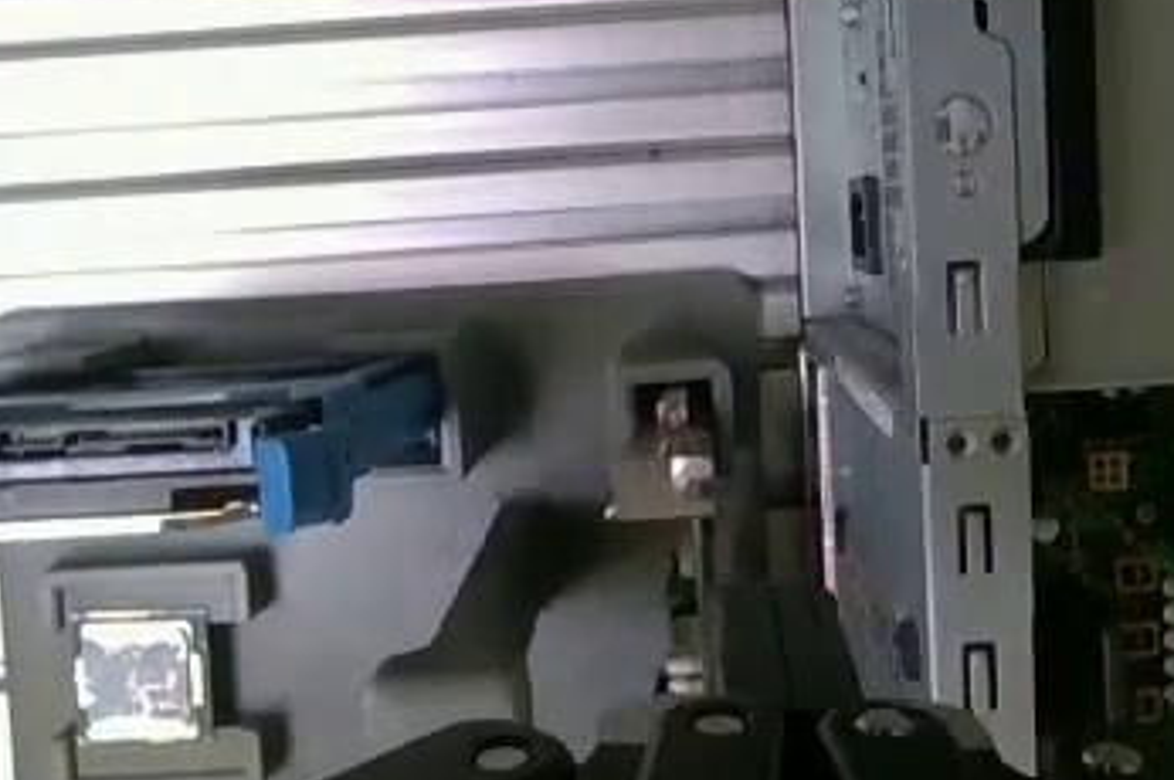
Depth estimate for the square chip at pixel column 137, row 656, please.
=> 0.364 m.
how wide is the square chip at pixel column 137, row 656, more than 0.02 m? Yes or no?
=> Yes.
